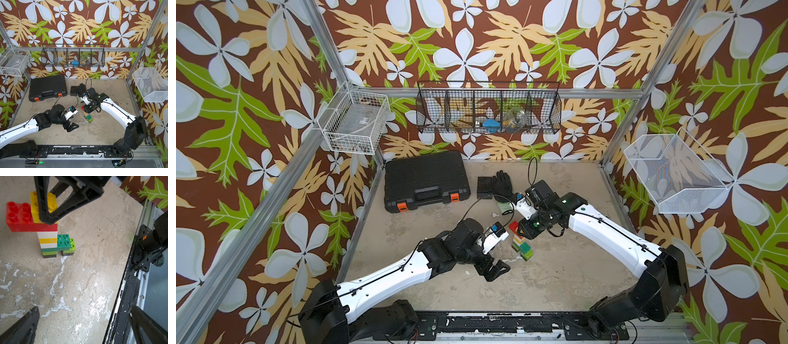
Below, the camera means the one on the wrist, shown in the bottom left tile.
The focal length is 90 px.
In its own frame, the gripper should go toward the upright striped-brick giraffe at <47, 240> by 7.0 cm left and 3.9 cm up.
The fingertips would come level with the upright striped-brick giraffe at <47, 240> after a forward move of 10.5 cm.
